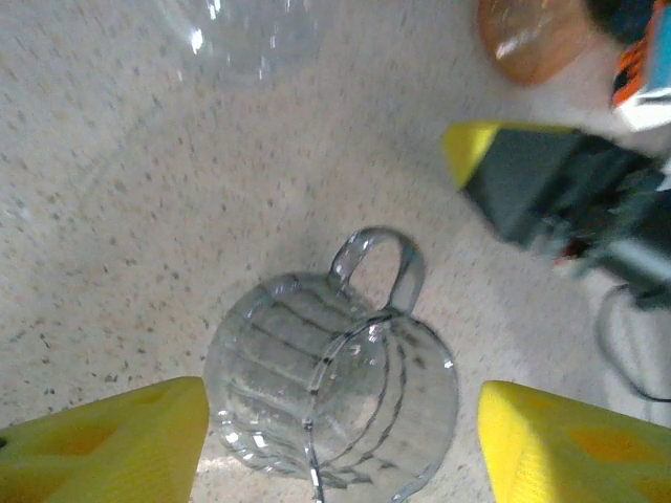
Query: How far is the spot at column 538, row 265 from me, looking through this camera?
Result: 14.6 inches
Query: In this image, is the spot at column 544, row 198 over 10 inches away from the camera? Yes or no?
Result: no
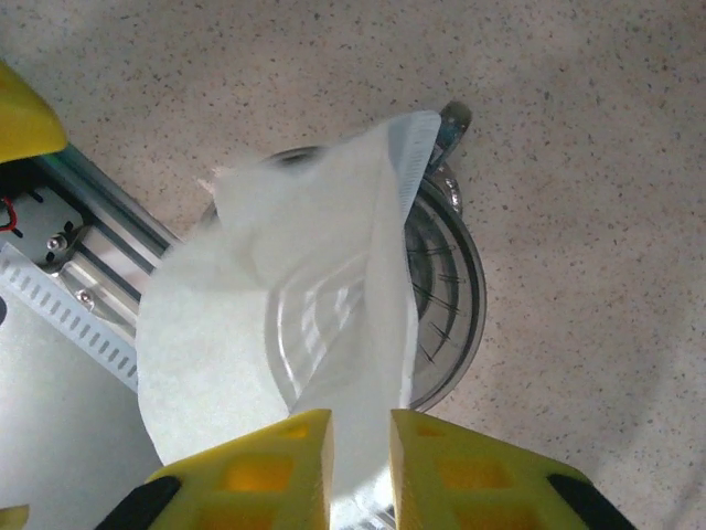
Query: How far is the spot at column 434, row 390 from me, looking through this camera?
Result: 6.1 inches
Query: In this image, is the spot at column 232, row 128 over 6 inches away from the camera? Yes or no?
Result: yes
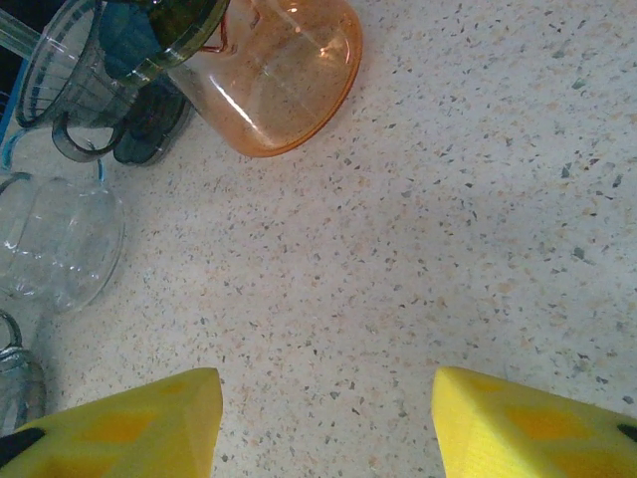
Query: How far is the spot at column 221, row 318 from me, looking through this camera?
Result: 8.7 inches
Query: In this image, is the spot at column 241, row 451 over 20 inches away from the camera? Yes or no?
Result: no
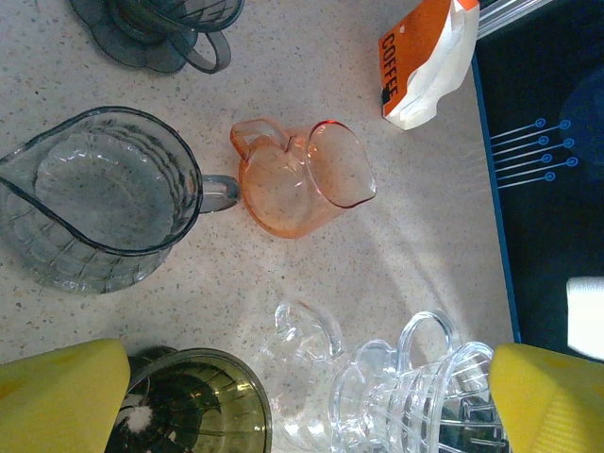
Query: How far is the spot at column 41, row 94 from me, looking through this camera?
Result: 9.6 inches
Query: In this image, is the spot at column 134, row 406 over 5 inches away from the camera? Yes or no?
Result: yes
